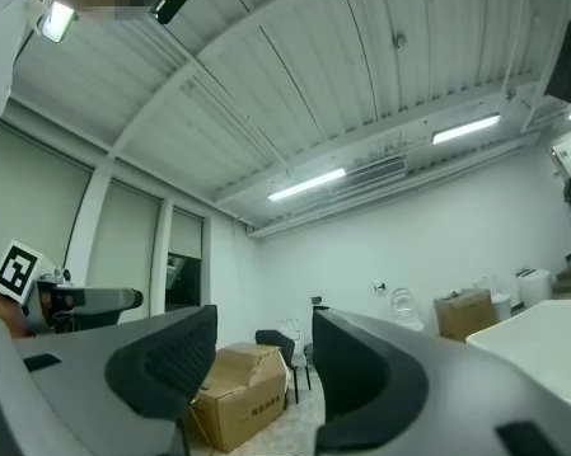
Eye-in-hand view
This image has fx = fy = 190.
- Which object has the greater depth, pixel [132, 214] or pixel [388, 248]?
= pixel [388, 248]
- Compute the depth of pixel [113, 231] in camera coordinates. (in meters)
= 1.80
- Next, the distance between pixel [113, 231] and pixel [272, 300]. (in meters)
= 3.09
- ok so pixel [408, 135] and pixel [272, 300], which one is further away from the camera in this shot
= pixel [272, 300]
